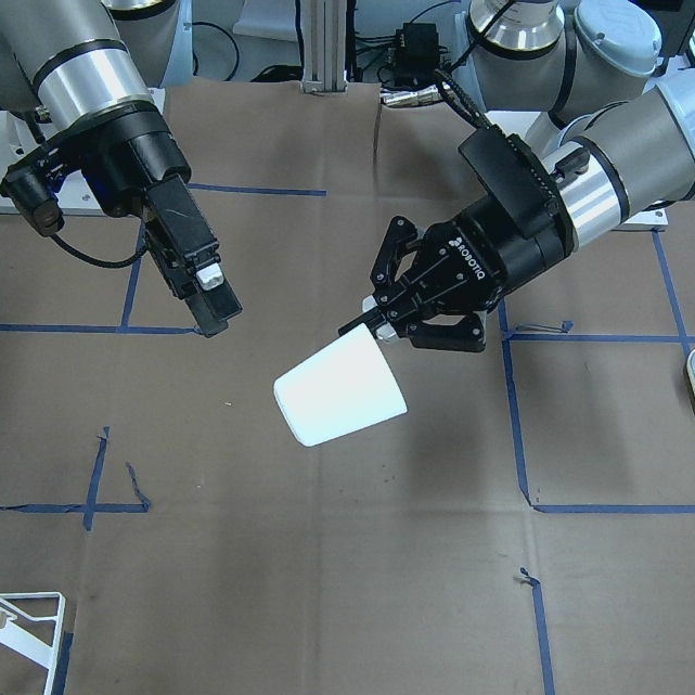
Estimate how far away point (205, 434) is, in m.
0.892
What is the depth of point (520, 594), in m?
0.813
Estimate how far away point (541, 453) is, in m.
0.901
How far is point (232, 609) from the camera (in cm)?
79.2
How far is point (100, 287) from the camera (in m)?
0.992
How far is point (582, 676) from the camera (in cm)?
77.3
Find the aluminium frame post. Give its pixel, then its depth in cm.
(325, 23), 109.4 cm
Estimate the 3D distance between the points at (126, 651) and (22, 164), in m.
0.483
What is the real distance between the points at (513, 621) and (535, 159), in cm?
49.4
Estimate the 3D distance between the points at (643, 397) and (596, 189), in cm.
45.6
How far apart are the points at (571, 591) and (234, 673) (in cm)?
36.7
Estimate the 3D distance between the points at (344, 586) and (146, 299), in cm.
45.8
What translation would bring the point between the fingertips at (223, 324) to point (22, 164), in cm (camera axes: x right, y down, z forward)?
-12.8, -10.6, -6.9
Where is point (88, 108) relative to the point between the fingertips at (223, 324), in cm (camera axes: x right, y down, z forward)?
-8.6, -15.0, -5.6
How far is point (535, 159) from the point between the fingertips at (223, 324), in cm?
26.7
